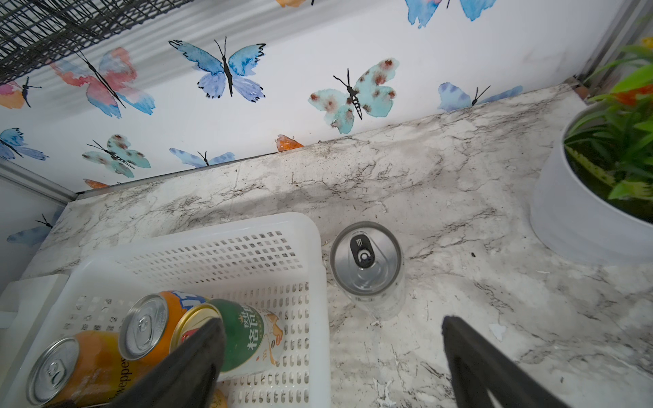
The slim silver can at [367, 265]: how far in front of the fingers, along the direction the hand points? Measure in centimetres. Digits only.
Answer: 6.8
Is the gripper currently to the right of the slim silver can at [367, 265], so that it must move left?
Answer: no
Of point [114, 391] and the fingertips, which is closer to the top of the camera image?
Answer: the fingertips
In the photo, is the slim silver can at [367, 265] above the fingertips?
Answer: yes
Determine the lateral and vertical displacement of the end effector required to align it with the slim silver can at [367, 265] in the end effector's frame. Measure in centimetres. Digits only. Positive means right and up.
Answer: (2.8, -2.5)
